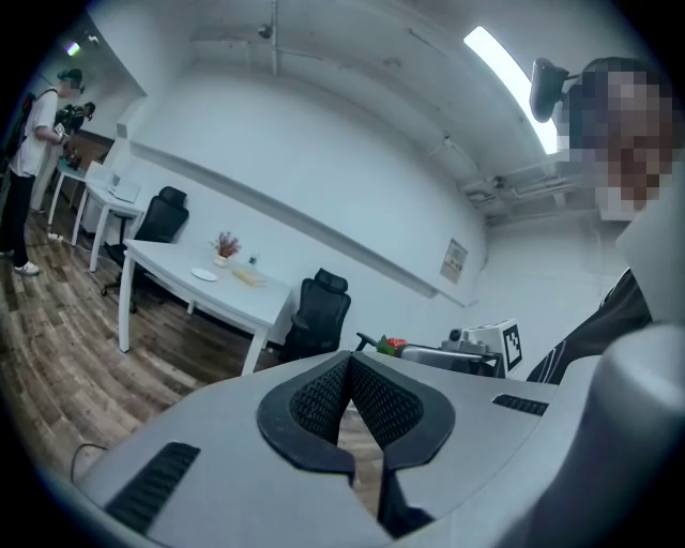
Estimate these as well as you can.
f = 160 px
[request] The plate at (202, 276) or pixel (209, 340), which one's closer?
[reply] The plate at (202, 276) is closer to the camera.
[request] The plate at (202, 276) to pixel (319, 183), how far?
[reply] Around 1.3 meters, point to point.
[request] what depth is pixel (379, 137) at
[reply] I'd estimate 1.6 meters.
[request] distance from pixel (455, 310) to pixel (209, 340)?
[reply] They're about 3.2 meters apart.
[request] Work out how far pixel (443, 248) is from the camera's viewpoint.
[reply] 2.0 meters.
